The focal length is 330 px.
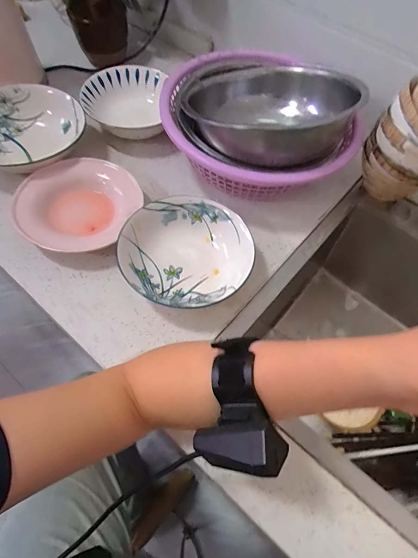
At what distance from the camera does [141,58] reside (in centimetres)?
66.2

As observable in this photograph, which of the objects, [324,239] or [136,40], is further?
[136,40]

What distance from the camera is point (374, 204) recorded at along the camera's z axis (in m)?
0.567

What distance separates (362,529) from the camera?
1.072 feet

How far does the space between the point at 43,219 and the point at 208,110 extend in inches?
12.15

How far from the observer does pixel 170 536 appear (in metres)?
0.882

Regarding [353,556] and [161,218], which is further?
[161,218]

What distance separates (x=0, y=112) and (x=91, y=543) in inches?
26.92

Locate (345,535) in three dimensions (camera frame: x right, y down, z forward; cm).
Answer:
(13.4, 25.2, 32.2)

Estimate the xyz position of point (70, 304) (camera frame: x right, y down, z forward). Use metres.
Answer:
(-0.177, 0.032, 0.419)

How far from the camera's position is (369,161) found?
1.585ft

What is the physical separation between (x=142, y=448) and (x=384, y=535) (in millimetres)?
839

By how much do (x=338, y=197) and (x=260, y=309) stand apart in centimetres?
25.4

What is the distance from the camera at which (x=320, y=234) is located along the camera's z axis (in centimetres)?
51.5

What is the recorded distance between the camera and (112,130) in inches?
20.82

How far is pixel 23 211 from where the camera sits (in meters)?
0.471

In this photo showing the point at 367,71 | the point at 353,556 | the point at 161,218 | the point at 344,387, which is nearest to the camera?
the point at 344,387

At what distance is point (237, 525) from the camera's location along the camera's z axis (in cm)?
87.3

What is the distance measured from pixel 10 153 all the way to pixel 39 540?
583mm

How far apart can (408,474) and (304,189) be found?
482mm

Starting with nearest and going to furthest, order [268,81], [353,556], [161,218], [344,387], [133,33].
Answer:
[344,387] < [353,556] < [161,218] < [268,81] < [133,33]

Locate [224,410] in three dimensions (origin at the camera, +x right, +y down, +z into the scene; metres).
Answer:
(0.013, 0.107, 0.267)
